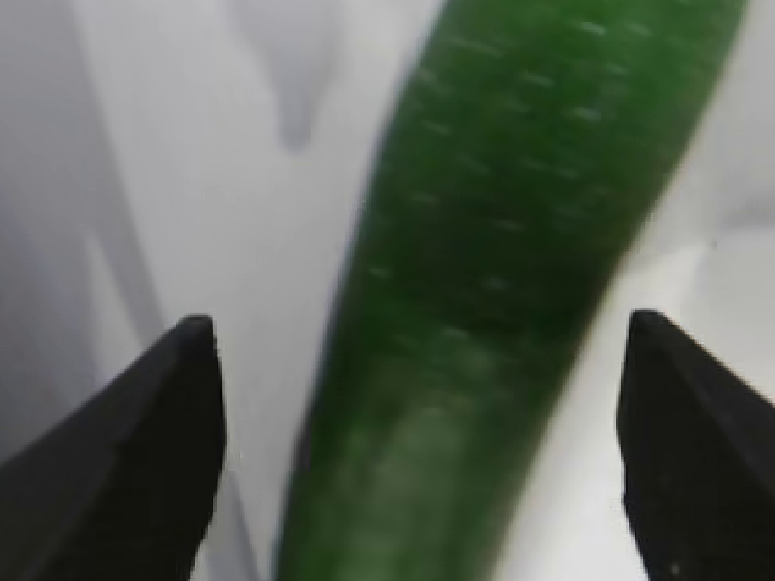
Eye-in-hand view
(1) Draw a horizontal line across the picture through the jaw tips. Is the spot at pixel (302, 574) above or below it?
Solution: below
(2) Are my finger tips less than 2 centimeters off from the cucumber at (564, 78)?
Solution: no
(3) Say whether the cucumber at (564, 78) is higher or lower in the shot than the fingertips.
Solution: higher
